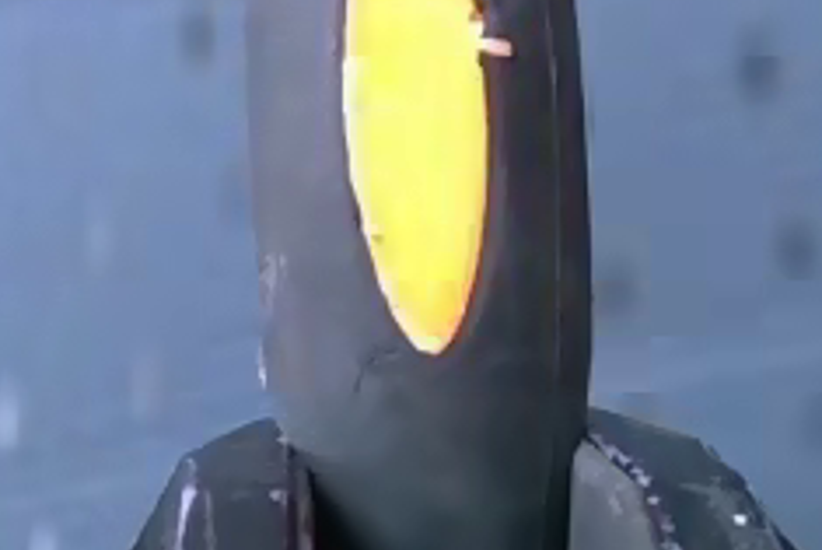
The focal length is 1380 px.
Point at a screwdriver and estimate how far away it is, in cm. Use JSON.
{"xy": [421, 134], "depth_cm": 8.8}
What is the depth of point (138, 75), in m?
0.19
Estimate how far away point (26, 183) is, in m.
0.20
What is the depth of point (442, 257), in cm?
8.8
